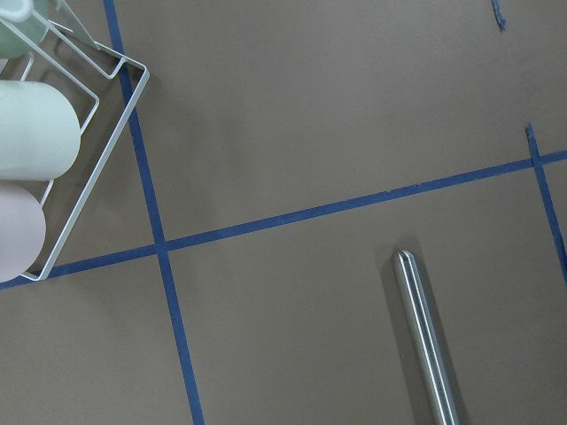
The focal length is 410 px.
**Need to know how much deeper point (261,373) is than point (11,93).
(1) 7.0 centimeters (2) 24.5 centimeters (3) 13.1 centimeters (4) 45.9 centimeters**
3

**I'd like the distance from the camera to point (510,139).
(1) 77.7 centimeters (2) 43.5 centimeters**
2

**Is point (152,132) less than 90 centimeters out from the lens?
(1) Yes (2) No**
1

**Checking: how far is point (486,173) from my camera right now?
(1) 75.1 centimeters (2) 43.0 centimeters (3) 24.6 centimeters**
2

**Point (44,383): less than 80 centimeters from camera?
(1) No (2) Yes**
2

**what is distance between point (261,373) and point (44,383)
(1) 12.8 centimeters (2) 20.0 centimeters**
2

